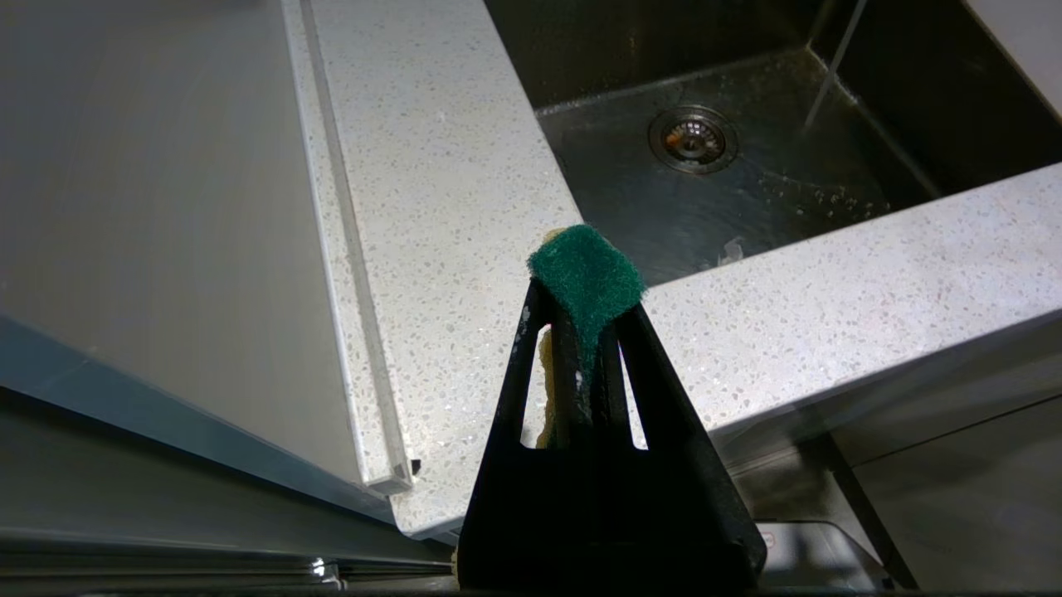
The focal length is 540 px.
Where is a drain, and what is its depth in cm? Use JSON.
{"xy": [691, 131], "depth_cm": 72.3}
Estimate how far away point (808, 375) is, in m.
0.319
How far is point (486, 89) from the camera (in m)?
0.452
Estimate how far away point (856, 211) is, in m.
0.659
